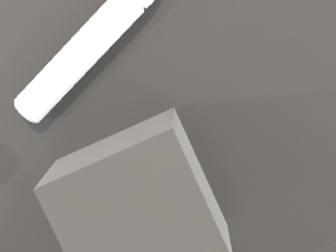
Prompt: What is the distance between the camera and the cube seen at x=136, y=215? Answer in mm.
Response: 171 millimeters

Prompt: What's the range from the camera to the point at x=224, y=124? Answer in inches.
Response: 7.9 inches

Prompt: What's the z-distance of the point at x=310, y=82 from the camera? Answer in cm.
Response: 19.8 centimeters

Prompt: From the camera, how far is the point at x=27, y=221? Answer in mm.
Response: 204 millimeters

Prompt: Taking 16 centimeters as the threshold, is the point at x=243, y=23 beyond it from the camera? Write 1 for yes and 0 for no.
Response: 1

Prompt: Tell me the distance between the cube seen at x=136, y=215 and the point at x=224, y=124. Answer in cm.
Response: 4.0 centimeters

